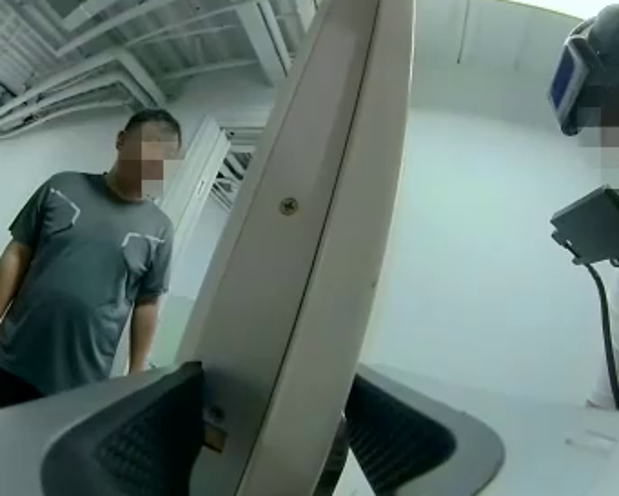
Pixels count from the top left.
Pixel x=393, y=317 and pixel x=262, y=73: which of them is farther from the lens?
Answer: Pixel x=262, y=73
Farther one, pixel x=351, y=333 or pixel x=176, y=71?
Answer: Pixel x=176, y=71
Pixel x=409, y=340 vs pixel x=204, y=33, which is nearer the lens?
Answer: Pixel x=409, y=340
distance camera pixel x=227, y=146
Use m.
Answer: 1.70 meters
